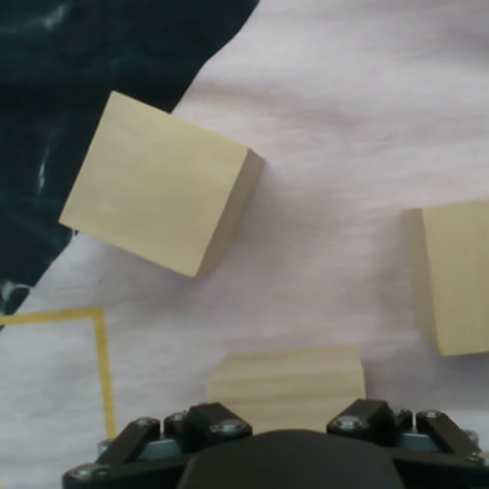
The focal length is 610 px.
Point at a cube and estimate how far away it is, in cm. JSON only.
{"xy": [288, 387], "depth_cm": 21.6}
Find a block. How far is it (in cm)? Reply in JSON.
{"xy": [167, 177], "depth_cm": 24.8}
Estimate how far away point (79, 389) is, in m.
0.312
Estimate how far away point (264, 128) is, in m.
0.302
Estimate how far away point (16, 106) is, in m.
0.308
